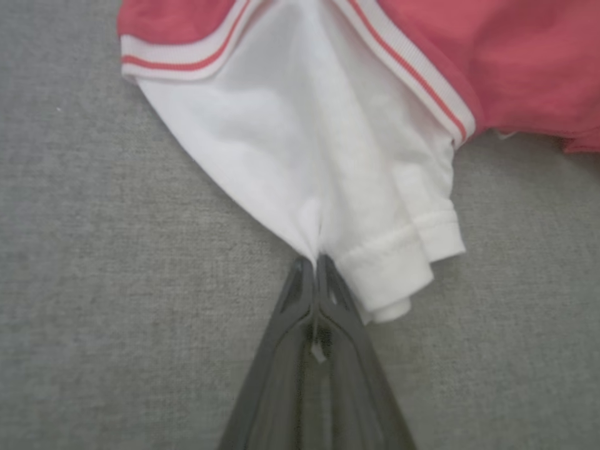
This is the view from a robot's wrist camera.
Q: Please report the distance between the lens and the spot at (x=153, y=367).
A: approx. 8.0 centimeters
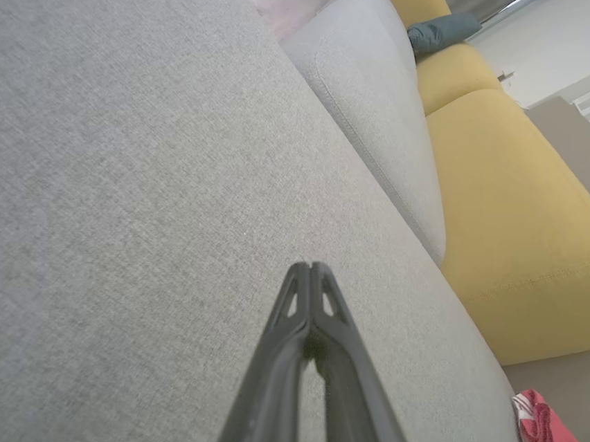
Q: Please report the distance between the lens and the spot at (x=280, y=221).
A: approx. 23.1 centimeters
